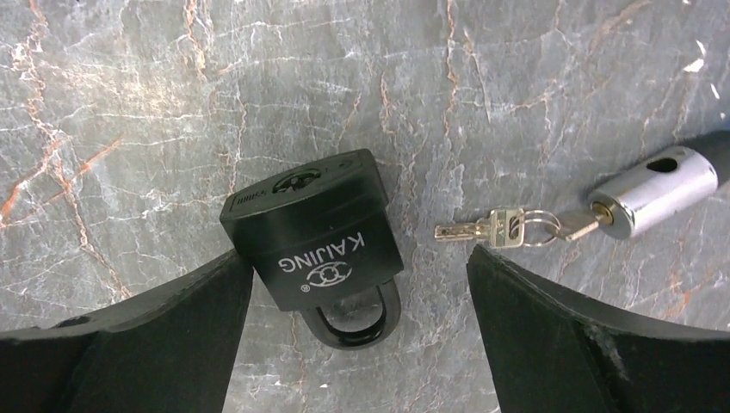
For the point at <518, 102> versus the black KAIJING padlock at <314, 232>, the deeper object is the point at <518, 102>.
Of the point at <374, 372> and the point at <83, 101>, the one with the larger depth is the point at <374, 372>.
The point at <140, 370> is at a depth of 2.9 inches.
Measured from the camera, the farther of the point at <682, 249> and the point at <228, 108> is the point at <682, 249>.
